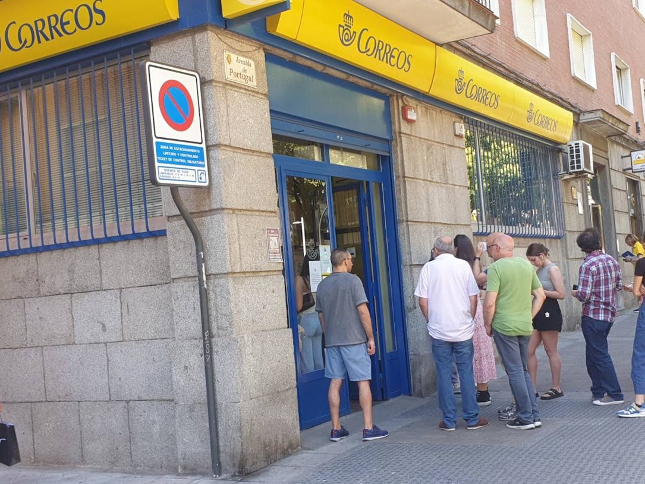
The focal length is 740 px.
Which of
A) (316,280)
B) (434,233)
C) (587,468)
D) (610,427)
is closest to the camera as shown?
(587,468)

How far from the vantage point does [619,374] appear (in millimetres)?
8538

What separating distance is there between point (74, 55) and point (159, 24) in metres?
1.05

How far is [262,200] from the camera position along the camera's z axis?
619cm

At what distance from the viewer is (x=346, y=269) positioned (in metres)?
6.56

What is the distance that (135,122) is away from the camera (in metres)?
6.40

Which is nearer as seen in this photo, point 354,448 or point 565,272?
point 354,448

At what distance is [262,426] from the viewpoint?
19.1 feet

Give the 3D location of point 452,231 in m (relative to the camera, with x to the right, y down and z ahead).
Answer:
(1.64, -0.13, 9.34)

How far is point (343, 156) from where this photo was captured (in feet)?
26.0

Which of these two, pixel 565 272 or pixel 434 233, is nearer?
pixel 434 233

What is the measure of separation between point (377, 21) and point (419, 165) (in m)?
1.91

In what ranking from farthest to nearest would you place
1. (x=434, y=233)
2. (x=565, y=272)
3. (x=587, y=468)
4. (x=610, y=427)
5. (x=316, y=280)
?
(x=565, y=272) > (x=434, y=233) > (x=316, y=280) > (x=610, y=427) > (x=587, y=468)

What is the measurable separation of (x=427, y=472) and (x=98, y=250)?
3.41 m

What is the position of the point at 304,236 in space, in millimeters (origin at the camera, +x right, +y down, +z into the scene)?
(-178, -50, 7375)

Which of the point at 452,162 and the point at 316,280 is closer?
the point at 316,280

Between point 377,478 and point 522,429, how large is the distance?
176 centimetres

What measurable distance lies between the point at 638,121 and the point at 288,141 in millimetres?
15383

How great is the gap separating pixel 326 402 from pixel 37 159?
143 inches

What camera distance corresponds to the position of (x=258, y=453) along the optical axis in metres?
5.77

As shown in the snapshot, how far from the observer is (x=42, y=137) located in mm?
6980

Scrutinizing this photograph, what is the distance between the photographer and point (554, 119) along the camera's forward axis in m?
12.6

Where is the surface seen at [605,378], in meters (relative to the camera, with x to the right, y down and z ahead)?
(2.71, 1.31, 7.06)
